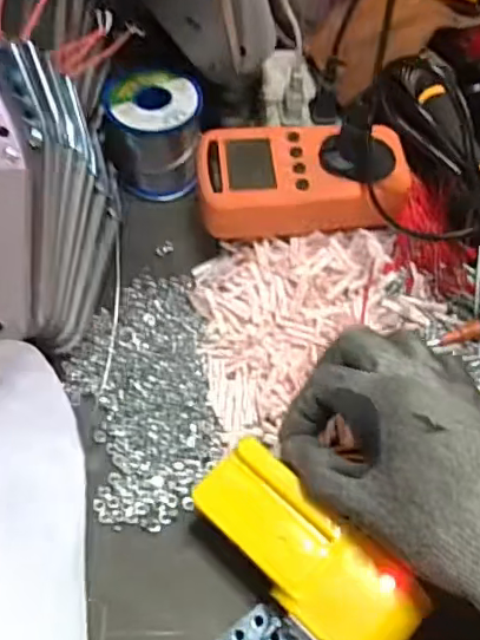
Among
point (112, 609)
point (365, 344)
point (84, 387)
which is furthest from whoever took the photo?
point (84, 387)

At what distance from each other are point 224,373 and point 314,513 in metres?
0.112

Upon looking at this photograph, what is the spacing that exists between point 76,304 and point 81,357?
3.2cm

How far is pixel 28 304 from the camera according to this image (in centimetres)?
31.9

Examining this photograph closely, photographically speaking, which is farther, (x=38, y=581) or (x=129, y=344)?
(x=129, y=344)

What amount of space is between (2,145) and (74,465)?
164mm

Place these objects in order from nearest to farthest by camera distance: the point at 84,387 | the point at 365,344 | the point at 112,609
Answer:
the point at 365,344
the point at 112,609
the point at 84,387

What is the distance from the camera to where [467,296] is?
0.414 m

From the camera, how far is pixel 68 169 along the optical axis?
0.351 metres

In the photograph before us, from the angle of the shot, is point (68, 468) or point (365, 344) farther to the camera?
point (68, 468)

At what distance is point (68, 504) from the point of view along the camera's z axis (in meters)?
0.336

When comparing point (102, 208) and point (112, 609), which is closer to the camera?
point (112, 609)

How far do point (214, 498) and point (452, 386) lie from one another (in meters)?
0.120

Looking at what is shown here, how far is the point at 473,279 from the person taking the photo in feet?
1.367

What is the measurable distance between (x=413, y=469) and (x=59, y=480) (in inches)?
7.20

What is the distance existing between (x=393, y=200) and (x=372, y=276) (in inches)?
1.91

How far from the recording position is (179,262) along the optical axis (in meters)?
0.450

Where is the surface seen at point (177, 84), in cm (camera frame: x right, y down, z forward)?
(-4.3, -16.0, 45.9)

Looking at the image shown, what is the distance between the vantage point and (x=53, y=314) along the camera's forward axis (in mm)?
370

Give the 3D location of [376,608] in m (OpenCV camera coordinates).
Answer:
(0.059, 0.125, 0.287)

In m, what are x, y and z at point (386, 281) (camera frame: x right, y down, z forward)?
(0.091, -0.024, 0.415)

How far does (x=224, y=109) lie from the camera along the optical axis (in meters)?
0.522

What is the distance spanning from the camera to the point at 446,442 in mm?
259
